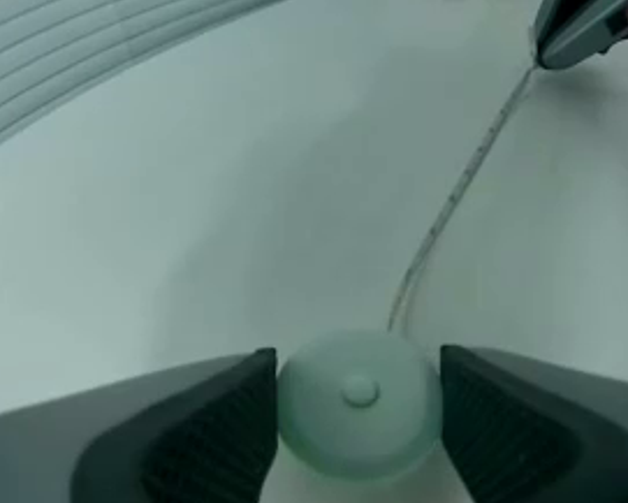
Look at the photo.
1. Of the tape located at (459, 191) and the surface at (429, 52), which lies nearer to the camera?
the tape located at (459, 191)
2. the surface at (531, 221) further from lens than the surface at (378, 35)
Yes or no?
no
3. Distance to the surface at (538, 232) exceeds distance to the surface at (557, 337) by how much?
3 centimetres
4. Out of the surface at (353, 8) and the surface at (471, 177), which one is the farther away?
the surface at (353, 8)
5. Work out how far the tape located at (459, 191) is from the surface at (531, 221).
4 centimetres
